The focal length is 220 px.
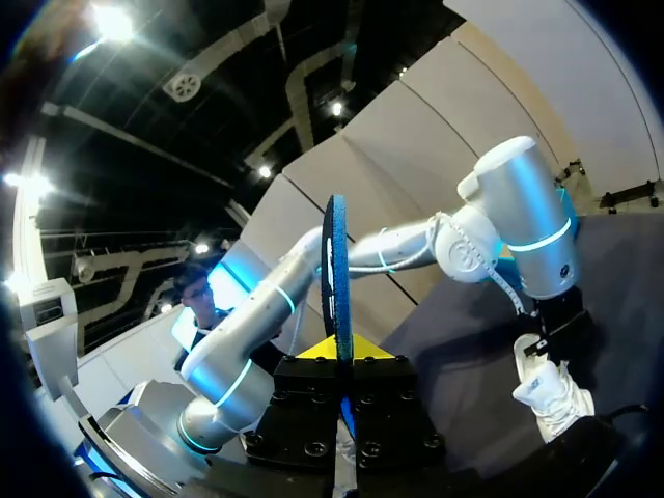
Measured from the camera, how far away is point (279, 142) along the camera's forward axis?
16.319ft

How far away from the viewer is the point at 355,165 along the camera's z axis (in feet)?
5.84

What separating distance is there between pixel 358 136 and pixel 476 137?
1131mm

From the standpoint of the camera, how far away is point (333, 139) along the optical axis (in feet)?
5.81

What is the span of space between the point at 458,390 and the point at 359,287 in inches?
51.49

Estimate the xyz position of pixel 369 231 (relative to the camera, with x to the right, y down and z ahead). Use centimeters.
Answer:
(18.6, -18.4, 171.5)

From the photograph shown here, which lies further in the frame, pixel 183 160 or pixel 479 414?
pixel 183 160

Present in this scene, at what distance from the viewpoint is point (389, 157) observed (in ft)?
5.97

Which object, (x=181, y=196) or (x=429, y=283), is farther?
(x=181, y=196)

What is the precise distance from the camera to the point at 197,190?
4.37 meters

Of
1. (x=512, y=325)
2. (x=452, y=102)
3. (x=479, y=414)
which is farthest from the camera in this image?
(x=452, y=102)

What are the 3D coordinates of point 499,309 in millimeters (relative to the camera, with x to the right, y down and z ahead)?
(468, 167, 534)

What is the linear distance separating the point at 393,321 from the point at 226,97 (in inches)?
179.51

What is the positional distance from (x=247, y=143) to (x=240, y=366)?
5508mm

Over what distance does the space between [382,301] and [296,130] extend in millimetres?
5056

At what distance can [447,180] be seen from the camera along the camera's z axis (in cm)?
178.5

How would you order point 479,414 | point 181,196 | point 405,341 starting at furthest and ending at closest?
1. point 181,196
2. point 405,341
3. point 479,414

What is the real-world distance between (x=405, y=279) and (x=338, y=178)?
0.99 m

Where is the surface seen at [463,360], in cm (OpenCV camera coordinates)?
(33.8, 30.5, 51.4)

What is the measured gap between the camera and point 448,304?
775mm

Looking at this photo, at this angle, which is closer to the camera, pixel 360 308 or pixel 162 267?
pixel 360 308

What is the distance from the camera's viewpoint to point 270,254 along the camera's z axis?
75.42 inches

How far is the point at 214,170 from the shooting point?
4332 mm
